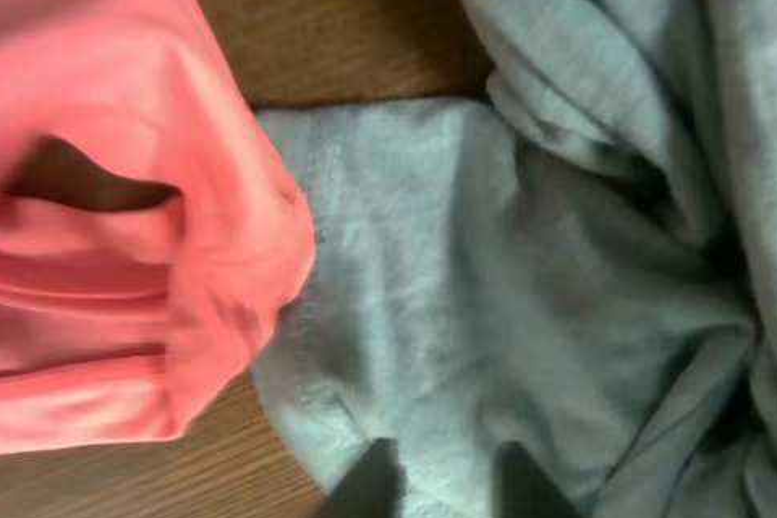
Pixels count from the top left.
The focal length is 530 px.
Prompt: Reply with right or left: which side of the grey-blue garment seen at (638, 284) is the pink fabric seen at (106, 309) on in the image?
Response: left

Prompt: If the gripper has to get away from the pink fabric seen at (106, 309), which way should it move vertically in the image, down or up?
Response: down

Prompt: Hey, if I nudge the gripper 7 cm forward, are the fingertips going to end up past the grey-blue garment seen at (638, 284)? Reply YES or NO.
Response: YES.

